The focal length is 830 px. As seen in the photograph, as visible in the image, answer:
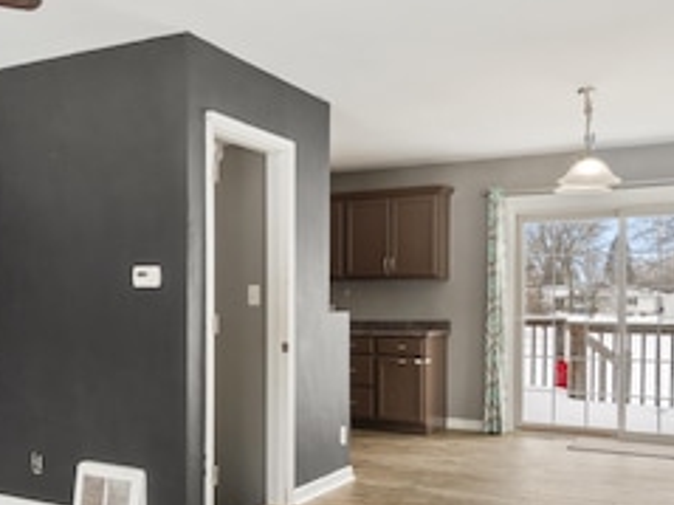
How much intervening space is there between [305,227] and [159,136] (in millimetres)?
1324

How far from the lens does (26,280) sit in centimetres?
438

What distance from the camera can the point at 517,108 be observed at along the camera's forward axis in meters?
5.81

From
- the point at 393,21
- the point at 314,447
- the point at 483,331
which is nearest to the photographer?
the point at 393,21

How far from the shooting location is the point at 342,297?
8.44m

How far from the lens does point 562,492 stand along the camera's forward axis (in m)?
5.31

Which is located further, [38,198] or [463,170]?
[463,170]

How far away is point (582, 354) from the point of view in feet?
25.0

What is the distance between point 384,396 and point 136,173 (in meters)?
4.15

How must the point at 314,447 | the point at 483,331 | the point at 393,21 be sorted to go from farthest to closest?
the point at 483,331, the point at 314,447, the point at 393,21

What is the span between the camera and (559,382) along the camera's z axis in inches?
304

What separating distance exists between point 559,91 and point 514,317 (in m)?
2.91

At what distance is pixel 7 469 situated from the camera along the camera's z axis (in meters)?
4.36

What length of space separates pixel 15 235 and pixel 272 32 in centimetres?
180

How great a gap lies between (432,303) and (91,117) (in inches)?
177

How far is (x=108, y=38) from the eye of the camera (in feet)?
13.3

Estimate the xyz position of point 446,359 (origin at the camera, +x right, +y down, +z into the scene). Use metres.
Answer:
(0.99, 1.01, 7.83)

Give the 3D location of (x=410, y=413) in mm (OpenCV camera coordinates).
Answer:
(625, 1451, 7495)

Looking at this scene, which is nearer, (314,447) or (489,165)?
(314,447)

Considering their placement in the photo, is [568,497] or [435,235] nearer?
[568,497]

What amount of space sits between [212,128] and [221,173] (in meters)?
0.70

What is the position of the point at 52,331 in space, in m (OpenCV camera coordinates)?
(-1.54, 0.43, 4.29)

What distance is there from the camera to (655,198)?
23.9ft
